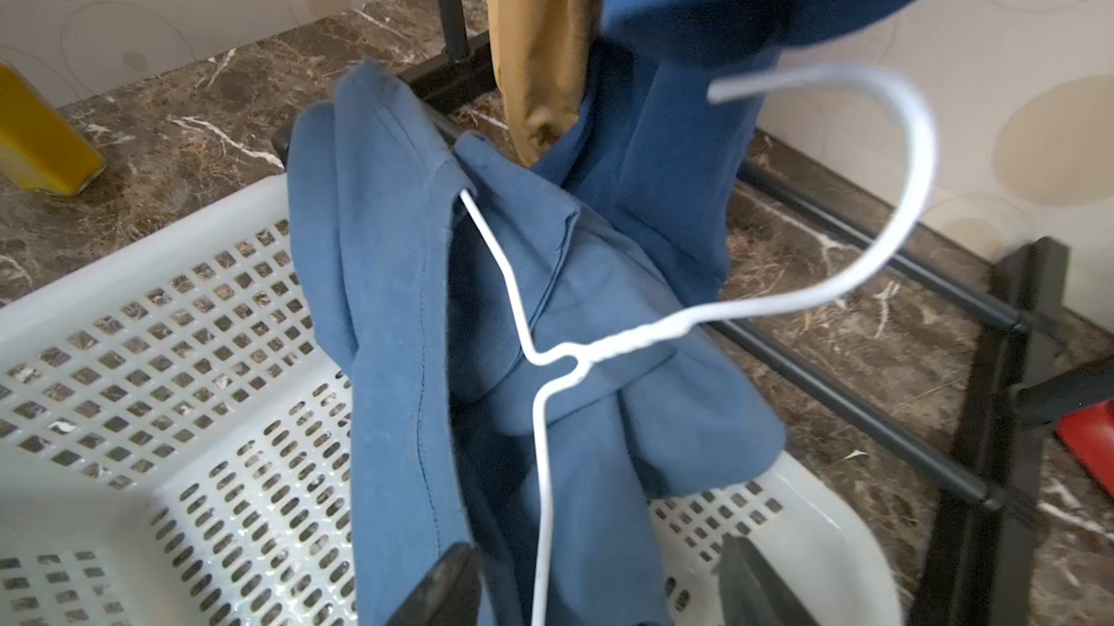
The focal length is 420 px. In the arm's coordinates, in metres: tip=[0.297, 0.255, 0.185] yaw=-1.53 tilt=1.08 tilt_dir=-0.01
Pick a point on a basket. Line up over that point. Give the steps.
Basket: at (177, 587)
Where the gripper would land: (579, 591)
Error right in the picture ≈ -0.200 m
Error up in the picture ≈ 0.004 m
Picture right, in the arm's axes = (cos(yaw), sin(yaw)) = (cos(-1.53), sin(-1.53)) = (0.041, -0.999)
Picture up, in the arm's axes = (-sin(yaw), cos(yaw)) = (0.999, 0.041)
Move = error right · picture right + error up · picture up = -0.200 · (0.041, -0.999) + 0.004 · (0.999, 0.041) = (-0.004, 0.200) m
Goal = tip + move = (0.297, 0.255) + (-0.004, 0.200) = (0.293, 0.455) m
Length of the move = √((-0.004)² + 0.200²) = 0.200 m
Lined up before the move (within 0.02 m)? 0.200 ≥ 0.02, so no
